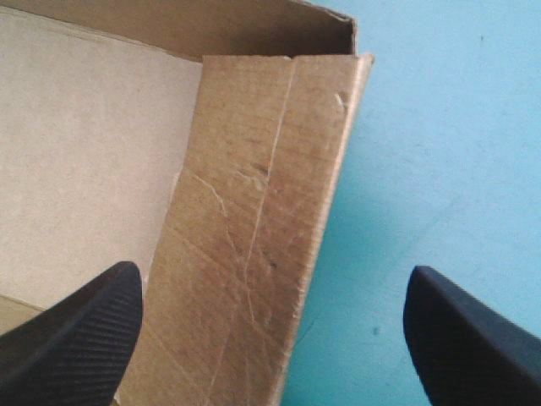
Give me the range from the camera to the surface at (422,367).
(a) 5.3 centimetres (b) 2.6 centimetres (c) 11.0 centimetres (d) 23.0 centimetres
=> (c)
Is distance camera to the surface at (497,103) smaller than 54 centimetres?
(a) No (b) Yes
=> (b)
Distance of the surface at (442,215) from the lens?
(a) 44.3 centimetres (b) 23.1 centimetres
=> (b)
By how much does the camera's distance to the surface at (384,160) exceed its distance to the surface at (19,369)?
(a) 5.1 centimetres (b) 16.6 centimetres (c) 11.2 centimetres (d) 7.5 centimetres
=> (b)
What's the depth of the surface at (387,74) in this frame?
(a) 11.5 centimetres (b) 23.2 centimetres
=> (b)
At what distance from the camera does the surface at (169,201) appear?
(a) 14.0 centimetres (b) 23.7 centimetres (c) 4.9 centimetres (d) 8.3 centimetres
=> (b)
